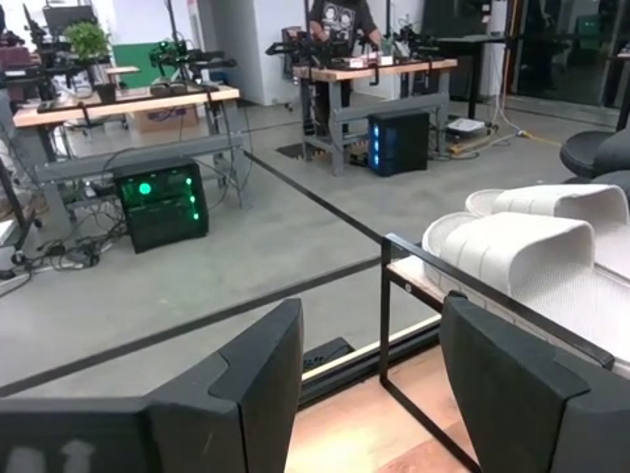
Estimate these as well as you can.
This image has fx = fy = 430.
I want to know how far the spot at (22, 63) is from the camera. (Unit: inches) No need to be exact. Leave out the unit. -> 107
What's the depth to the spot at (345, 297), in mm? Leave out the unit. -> 2151
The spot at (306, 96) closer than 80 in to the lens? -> no
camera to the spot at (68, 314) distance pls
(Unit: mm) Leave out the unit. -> 2195
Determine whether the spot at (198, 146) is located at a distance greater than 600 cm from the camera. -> no
